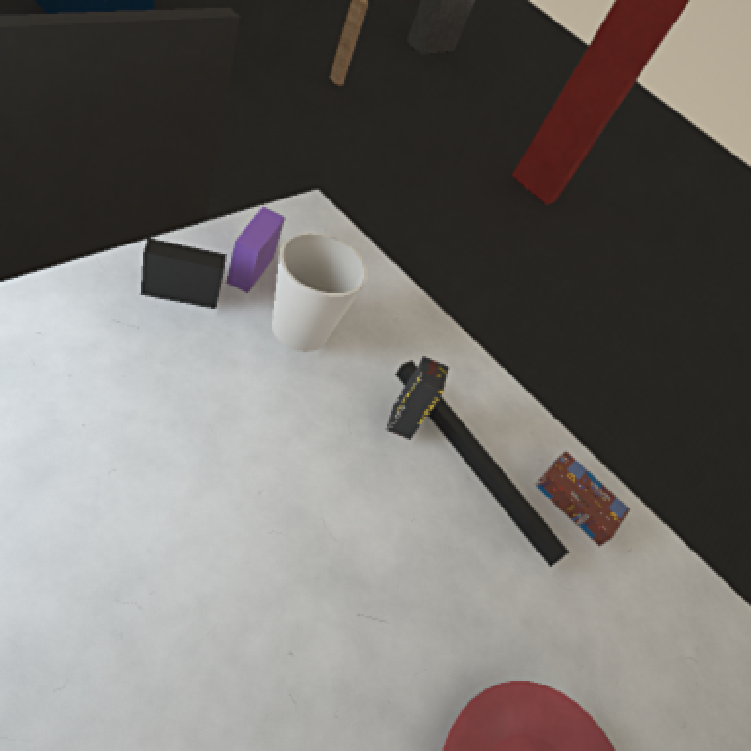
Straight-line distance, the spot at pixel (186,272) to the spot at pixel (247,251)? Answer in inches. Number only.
2.4

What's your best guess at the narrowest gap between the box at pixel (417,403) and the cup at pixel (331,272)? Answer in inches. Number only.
3.2

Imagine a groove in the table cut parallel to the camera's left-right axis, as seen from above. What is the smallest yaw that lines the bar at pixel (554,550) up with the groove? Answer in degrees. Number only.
52

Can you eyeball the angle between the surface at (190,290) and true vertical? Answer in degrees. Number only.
0

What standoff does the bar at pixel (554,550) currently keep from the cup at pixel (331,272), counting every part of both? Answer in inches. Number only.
3.0

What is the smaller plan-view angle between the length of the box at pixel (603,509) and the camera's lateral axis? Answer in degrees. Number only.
42

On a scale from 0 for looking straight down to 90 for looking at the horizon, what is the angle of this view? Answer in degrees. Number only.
43

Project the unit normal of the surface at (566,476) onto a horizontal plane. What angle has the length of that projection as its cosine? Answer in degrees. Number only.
89

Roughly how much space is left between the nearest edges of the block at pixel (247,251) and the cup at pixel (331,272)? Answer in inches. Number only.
1.1

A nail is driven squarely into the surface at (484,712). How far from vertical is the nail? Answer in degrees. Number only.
17

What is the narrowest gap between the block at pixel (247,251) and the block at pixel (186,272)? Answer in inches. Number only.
0.7

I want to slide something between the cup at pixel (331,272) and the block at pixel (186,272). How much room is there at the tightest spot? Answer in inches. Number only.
1.9

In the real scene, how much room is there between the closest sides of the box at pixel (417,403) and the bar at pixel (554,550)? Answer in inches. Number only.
0.5

